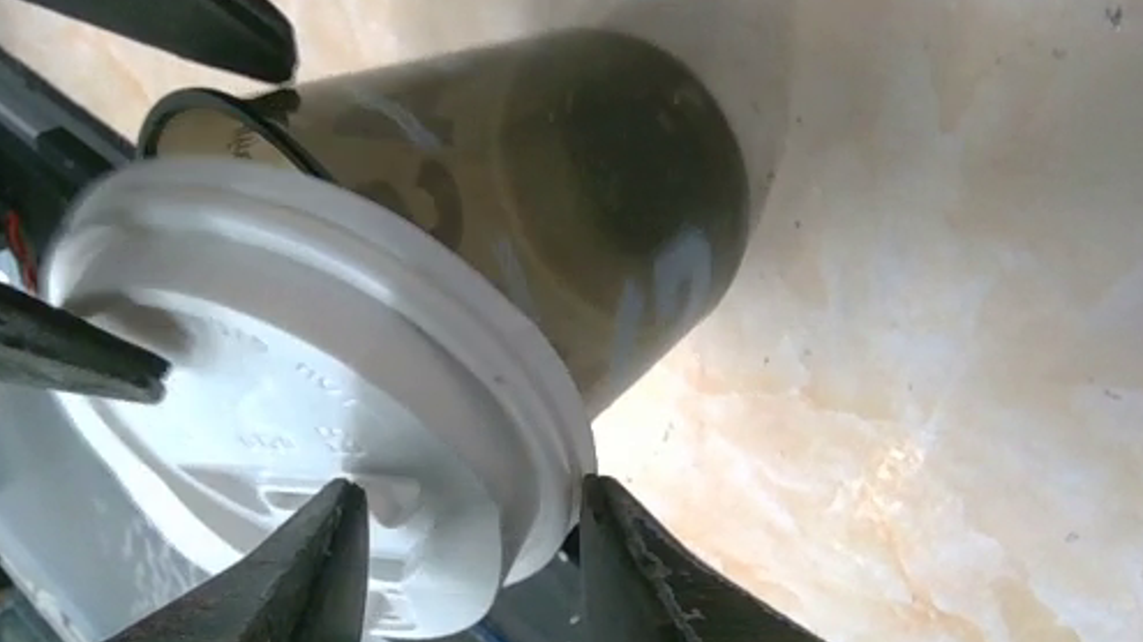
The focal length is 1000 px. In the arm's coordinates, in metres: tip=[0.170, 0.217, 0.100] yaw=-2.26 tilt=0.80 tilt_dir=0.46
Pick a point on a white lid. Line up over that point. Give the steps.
White lid: at (365, 370)
Spot straight below the gripper: (472, 497)
Gap right in the picture ≈ -0.002 m
Gap up in the picture ≈ 0.029 m
Picture right, in the arm's axes = (cos(yaw), sin(yaw)) = (cos(-2.26), sin(-2.26)) = (-0.636, -0.772)
Picture up, in the arm's axes = (-sin(yaw), cos(yaw)) = (0.772, -0.636)
Move = gap right * picture right + gap up * picture up = -0.002 * (-0.636, -0.772) + 0.029 * (0.772, -0.636) = (0.024, -0.017) m
Goal = tip + move = (0.170, 0.217) + (0.024, -0.017) = (0.194, 0.200) m
Distance to move = sqrt(0.024^2 + (-0.017)^2) = 0.029 m
Lined up already (within 0.02 m)? 0.029 >= 0.02, so no
